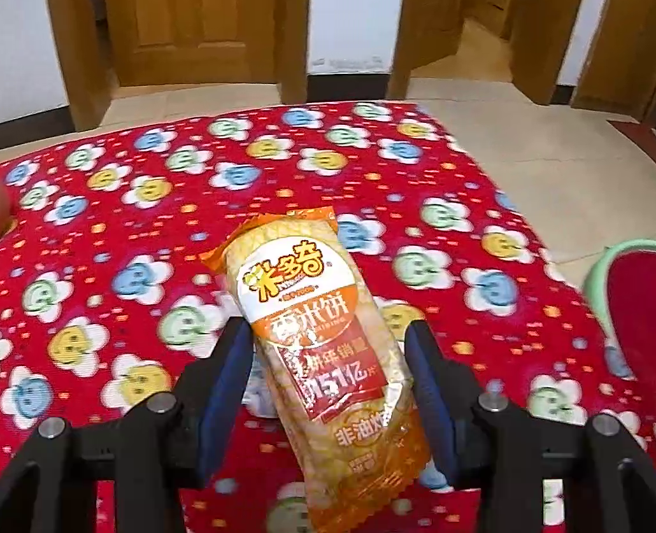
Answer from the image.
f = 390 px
Q1. Is the separation between point (119,183) and the camera under 12 cm?
A1. no

Q2. the depth at point (311,374) in cm? Just the number.
A2. 10.4

Q3. For my depth test, please say which of point (227,376) and point (618,145) is the farther object.
A3. point (618,145)

Q4. Which one's nearer, point (259,60) or point (510,254)?
A4. point (510,254)

Q5. What depth does the camera see point (630,155) at in cm? Just the number.
A5. 152.6

